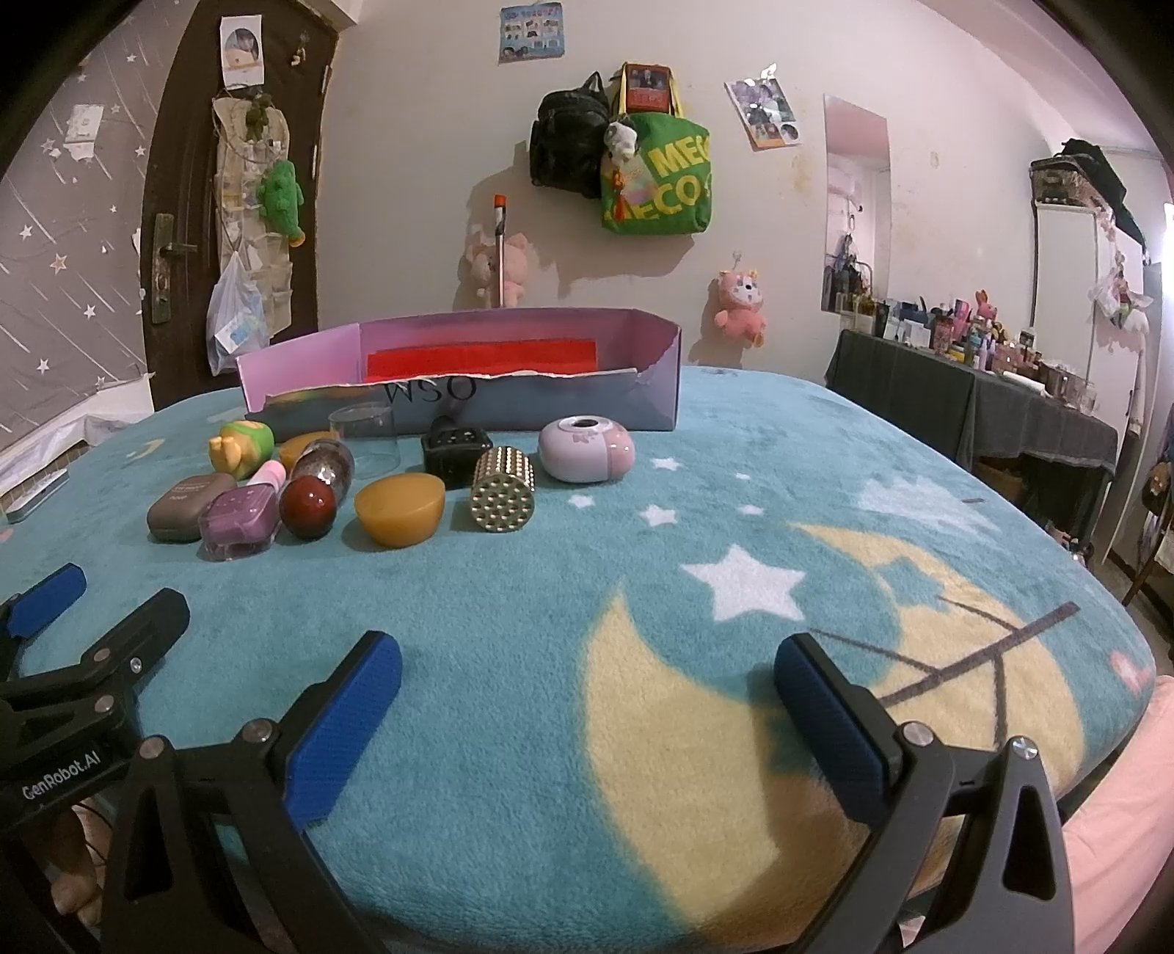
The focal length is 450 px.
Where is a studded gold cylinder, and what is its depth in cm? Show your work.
Pixel: (503, 489)
Opposite edges: (470, 489), (534, 489)
Size in the image = 534 - 470 = 64 px
Real size ≈ 2.5 cm
Distance = focal length · real size / size in the image = 450 · 2.5 / 64 = 17.6 cm
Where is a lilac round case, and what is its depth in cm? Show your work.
Pixel: (588, 450)
Opposite edges: (538, 449), (635, 449)
Size in the image = 635 - 538 = 97 px
Real size ≈ 4.6 cm
Distance = focal length · real size / size in the image = 450 · 4.6 / 97 = 21.3 cm
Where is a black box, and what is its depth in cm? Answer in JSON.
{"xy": [457, 448], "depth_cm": 20.2}
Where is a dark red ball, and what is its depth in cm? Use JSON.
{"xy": [309, 507], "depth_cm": 15.7}
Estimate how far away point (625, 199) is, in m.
1.019
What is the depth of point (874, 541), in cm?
16.5
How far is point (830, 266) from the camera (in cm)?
123.6
